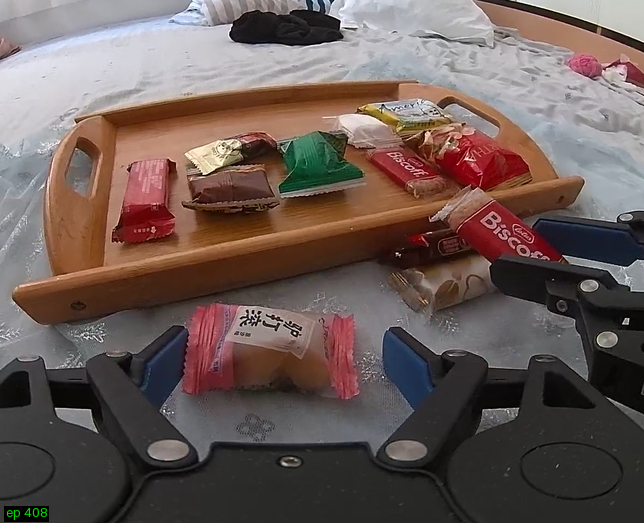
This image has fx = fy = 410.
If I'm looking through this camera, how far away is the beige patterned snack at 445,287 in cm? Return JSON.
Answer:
{"answer_cm": 18.8}
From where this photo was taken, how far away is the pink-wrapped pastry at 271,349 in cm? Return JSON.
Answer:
{"answer_cm": 14.4}
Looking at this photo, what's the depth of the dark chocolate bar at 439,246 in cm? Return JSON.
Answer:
{"answer_cm": 19.8}
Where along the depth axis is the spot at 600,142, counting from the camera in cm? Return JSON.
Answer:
{"answer_cm": 41.4}
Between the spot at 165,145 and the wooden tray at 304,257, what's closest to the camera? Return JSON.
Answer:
{"answer": "wooden tray at 304,257"}
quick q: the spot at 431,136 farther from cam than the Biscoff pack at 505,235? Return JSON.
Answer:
{"answer": true}
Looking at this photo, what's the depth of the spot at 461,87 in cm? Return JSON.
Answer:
{"answer_cm": 48.1}
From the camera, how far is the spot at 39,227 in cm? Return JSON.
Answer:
{"answer_cm": 22.0}
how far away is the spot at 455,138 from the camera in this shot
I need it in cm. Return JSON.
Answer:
{"answer_cm": 26.6}
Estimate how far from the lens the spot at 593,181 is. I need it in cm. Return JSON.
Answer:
{"answer_cm": 31.4}
